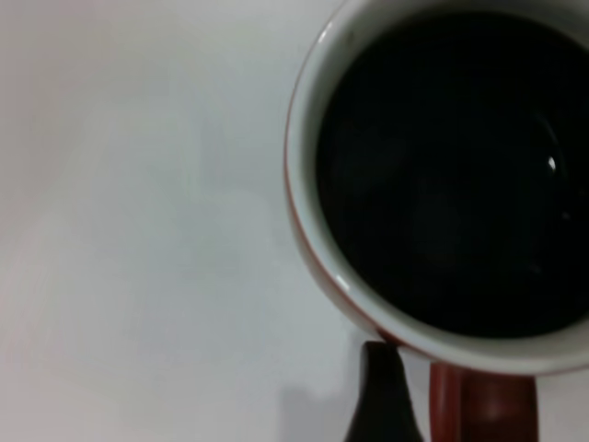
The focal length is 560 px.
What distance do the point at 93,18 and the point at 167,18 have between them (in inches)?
1.14

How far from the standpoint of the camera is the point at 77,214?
215mm

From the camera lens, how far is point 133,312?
0.211 meters

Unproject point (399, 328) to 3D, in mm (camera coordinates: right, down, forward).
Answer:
(23, 21, 115)

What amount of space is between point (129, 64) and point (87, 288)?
0.087 m

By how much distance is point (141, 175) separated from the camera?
213 mm

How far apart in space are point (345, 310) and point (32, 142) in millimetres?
136

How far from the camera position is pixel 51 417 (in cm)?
21.2

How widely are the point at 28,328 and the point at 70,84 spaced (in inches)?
3.73

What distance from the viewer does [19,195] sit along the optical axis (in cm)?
21.7

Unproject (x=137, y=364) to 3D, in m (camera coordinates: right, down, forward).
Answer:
(-0.057, 0.052, 0.210)

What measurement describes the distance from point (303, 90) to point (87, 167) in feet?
0.397

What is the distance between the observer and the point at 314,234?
0.394 feet

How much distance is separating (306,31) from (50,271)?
0.434 feet

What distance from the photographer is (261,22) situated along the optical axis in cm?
21.3

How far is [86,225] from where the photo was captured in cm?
21.4

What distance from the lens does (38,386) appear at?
0.213 m

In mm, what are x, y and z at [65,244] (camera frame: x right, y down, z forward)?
(-85, 7, 214)
